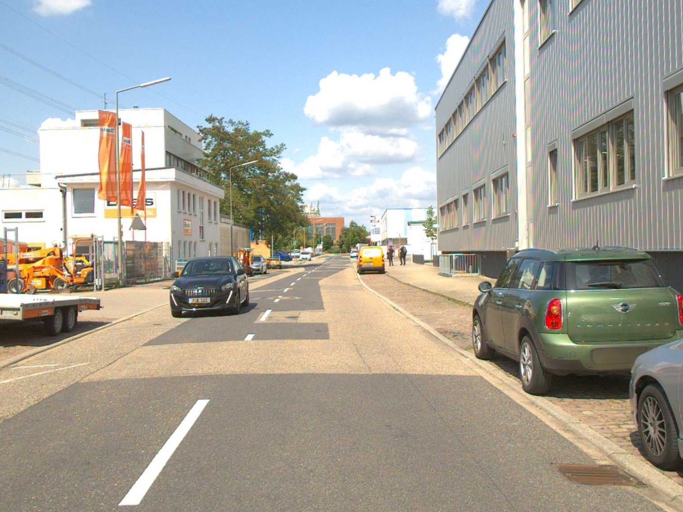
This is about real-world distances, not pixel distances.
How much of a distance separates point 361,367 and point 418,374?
808mm

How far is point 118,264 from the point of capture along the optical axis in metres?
32.4

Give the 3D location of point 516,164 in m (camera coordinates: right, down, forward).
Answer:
(6.24, -3.12, 25.95)

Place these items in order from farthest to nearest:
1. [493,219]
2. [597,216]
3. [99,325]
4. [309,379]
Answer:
[493,219] > [597,216] > [99,325] > [309,379]

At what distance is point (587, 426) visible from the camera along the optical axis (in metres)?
6.75

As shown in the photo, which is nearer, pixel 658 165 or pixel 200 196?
pixel 658 165

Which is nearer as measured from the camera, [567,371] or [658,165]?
[567,371]

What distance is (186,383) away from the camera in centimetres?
856

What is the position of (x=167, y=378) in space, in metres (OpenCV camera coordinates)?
(-2.16, 1.44, 8.96)

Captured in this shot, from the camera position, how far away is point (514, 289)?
9048mm

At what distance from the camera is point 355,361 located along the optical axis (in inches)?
401

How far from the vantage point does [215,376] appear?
351 inches

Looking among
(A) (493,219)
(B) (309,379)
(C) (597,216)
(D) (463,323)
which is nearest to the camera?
(B) (309,379)

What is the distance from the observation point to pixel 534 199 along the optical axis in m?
24.2

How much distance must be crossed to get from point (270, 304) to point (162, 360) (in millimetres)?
10796

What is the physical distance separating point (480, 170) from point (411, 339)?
2140 centimetres

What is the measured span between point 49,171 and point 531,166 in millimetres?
51168

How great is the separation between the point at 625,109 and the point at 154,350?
11.1 meters

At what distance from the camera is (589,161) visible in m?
18.9

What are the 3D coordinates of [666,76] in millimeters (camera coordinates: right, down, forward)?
(6144, -3237, 13705)

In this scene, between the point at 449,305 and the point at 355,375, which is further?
the point at 449,305

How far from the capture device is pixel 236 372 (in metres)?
9.21

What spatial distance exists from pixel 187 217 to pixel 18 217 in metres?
11.5
